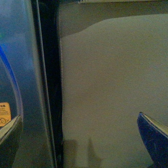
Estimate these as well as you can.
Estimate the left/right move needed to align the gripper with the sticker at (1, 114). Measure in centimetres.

left by 13.0cm

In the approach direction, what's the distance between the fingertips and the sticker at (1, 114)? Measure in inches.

5.0in

